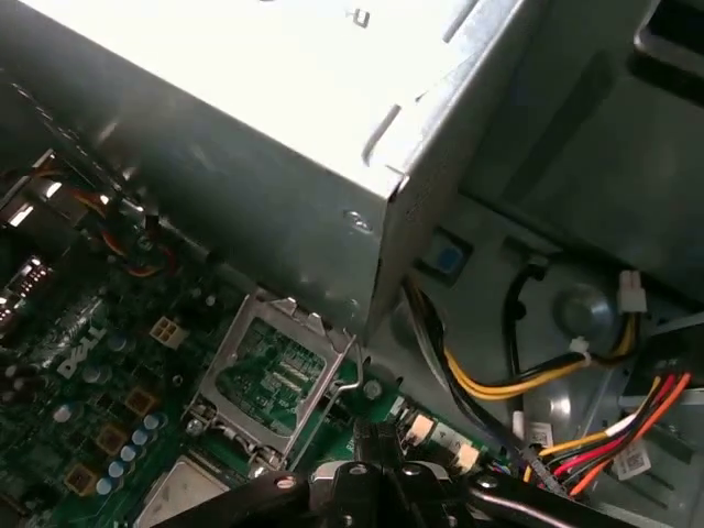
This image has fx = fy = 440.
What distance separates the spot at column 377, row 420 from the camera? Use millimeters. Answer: Its depth is about 188 millimeters.
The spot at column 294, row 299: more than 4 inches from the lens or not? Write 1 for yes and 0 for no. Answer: 1
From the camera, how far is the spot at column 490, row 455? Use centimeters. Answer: Around 18.2 centimeters.
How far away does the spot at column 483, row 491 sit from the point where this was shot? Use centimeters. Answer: Somewhere near 9.8 centimeters.
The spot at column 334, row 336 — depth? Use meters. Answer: I'd estimate 0.199 meters.
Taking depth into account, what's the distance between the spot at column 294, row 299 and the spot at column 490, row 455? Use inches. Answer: Best guess: 4.3 inches.
